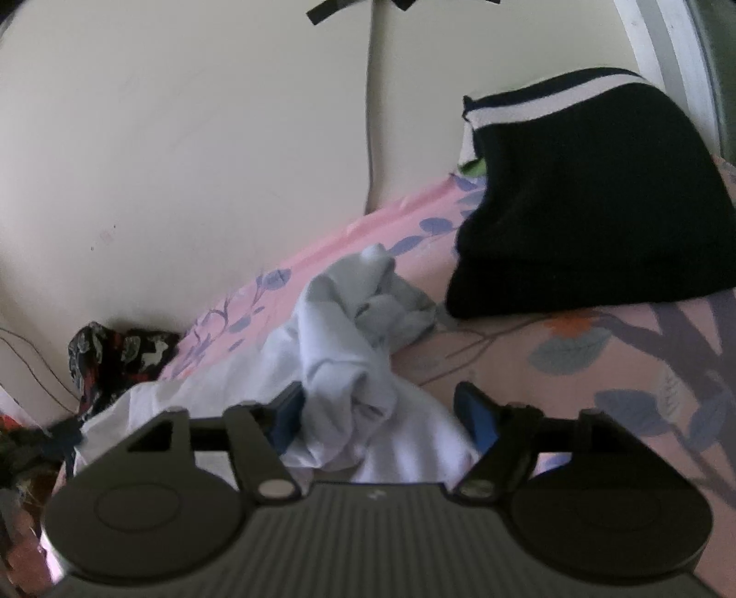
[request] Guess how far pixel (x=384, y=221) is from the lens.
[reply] It's about 0.376 m away.
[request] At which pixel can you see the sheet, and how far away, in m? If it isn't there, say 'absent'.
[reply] (x=575, y=368), 0.136 m
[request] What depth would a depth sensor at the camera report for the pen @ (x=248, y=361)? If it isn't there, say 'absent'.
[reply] absent
